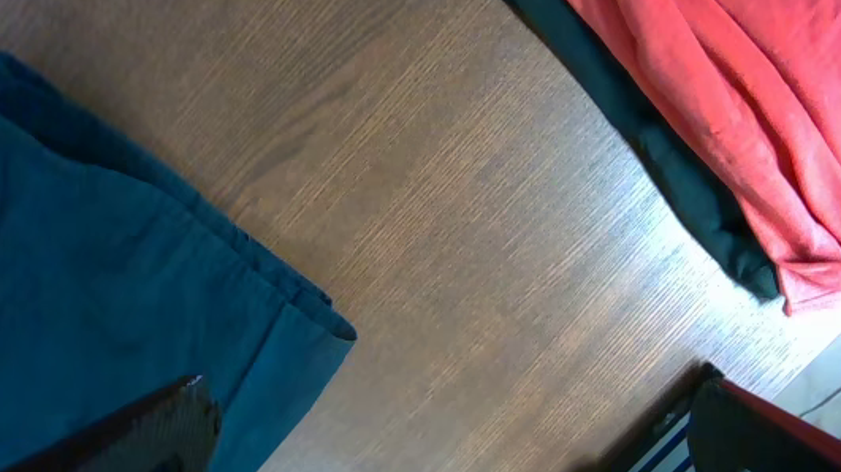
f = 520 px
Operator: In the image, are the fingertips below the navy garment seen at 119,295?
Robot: yep
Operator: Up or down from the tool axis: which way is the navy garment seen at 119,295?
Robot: down
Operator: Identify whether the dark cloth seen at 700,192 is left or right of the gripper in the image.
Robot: right
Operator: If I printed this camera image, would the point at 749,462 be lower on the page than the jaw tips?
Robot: yep
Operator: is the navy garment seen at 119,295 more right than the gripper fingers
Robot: nope
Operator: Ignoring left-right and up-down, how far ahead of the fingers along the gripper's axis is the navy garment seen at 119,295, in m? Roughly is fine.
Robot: 0.22 m
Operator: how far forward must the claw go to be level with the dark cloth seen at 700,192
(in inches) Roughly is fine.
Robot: 10 in
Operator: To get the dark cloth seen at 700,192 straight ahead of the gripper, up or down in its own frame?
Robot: down
